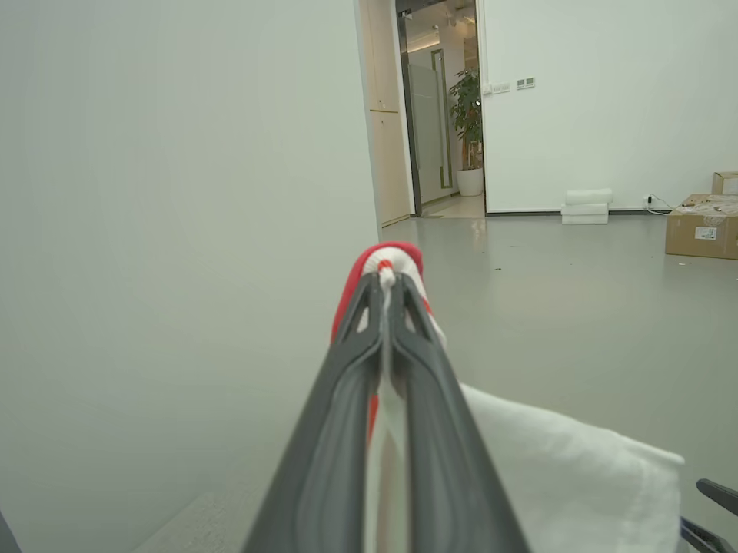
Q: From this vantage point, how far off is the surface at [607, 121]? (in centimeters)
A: 337.1 centimeters.
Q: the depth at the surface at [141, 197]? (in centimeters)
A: 63.8 centimeters.
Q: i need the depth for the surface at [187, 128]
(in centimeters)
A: 68.9 centimeters.
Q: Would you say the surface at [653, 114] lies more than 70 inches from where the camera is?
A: Yes.
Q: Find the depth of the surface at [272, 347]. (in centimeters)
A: 90.6 centimeters.
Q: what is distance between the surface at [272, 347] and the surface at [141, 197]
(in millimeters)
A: 438 millimeters.
